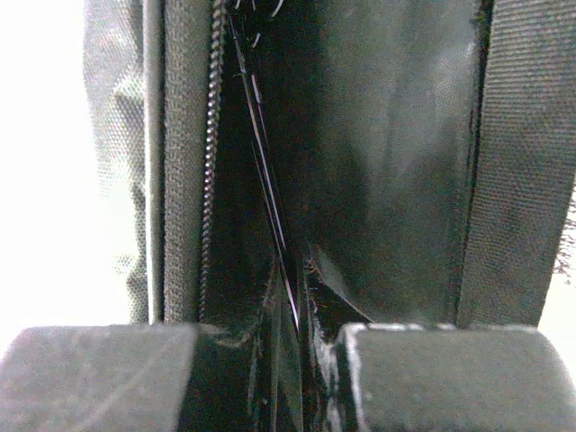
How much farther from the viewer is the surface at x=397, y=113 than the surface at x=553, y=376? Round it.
The difference in camera distance, the surface at x=397, y=113 minus the surface at x=553, y=376, is 3 inches.

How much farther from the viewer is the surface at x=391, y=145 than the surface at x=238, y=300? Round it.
The difference in camera distance, the surface at x=391, y=145 minus the surface at x=238, y=300, is 1 inch.

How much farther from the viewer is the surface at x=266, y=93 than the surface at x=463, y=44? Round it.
The difference in camera distance, the surface at x=266, y=93 minus the surface at x=463, y=44, is 2 inches.

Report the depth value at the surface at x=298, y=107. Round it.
Judging by eye, the surface at x=298, y=107 is 5 inches from the camera.

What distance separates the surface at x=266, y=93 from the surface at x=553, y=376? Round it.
The surface at x=553, y=376 lies at a distance from the surface at x=266, y=93 of about 5 inches.

